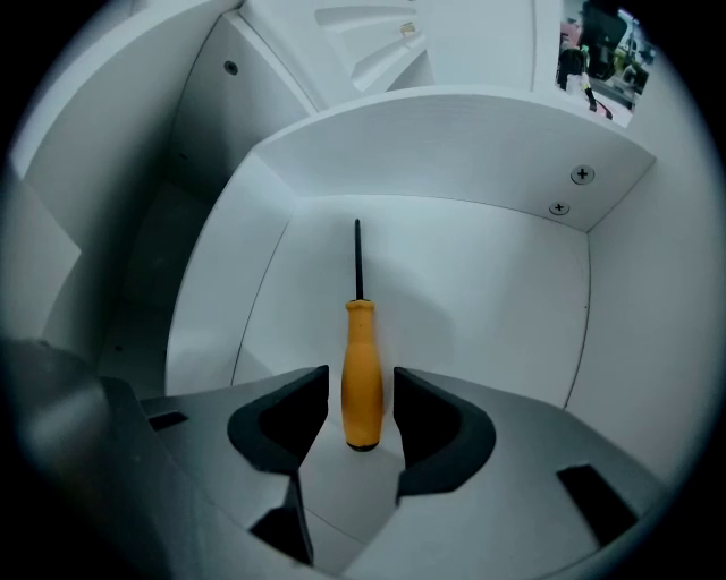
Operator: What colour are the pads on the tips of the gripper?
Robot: The pads on the gripper tips are black.
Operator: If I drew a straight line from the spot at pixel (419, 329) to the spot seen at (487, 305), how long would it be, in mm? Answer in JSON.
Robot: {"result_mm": 48}
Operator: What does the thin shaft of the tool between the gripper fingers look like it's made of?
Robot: The thin shaft looks like it's made of dark metal.
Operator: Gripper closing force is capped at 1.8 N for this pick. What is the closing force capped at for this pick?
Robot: 1.8 N
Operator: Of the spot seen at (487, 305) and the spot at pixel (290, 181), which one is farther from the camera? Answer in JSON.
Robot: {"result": "spot at pixel (290, 181)"}
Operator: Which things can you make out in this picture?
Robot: I can see a screwdriver, a white compartment with screws in its wall, gripper fingers, and a bit of cluttered background at the top right.
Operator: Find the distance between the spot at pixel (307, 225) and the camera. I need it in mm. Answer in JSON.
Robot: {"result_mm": 178}
